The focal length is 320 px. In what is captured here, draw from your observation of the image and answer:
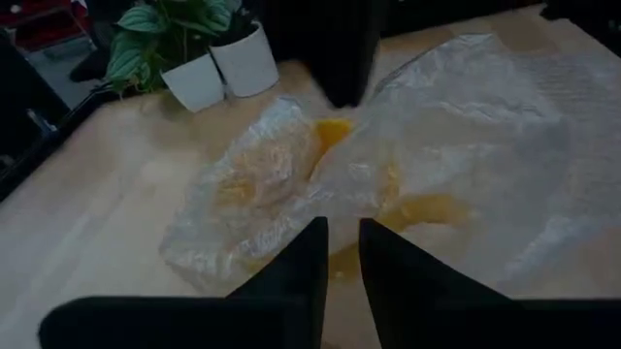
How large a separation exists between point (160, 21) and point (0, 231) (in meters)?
0.310

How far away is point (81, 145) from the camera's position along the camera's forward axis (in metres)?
0.476

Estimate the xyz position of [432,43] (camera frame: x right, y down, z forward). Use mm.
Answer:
(156, -176, 409)

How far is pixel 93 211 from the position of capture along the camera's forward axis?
345 millimetres

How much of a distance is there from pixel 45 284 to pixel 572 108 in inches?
19.41

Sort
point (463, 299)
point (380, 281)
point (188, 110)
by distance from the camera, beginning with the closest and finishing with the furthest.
point (463, 299), point (380, 281), point (188, 110)

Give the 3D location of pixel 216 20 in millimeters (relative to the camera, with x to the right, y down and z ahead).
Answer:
(-116, -189, 377)

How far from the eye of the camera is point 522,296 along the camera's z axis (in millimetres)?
177

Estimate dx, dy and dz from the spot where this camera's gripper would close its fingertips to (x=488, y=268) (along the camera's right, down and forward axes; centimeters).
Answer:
(9.7, 3.6, 8.1)

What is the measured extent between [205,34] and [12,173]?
13.39 inches

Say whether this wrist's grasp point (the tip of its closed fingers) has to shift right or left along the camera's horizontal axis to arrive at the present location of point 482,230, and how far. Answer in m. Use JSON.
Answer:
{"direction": "right", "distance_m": 0.102}

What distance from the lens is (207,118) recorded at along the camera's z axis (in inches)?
16.87

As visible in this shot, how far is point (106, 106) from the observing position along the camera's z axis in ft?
1.862

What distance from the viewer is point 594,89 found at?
0.899ft

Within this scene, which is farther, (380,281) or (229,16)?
(229,16)

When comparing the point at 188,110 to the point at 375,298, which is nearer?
the point at 375,298

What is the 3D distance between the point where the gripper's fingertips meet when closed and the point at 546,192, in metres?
0.186

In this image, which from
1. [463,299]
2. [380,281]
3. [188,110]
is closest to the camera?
[463,299]

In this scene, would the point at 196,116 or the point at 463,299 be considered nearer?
the point at 463,299

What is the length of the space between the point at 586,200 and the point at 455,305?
0.222 m

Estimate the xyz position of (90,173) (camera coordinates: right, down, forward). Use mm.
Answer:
(-291, -6, 408)

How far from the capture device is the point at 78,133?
0.513m

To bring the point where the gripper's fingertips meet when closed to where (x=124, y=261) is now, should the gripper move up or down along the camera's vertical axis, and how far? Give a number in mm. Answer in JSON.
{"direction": "down", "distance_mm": 56}

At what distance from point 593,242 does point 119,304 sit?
245 millimetres

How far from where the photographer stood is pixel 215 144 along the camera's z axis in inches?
14.76

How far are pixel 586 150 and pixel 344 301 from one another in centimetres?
21.2

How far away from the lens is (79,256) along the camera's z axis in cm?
29.9
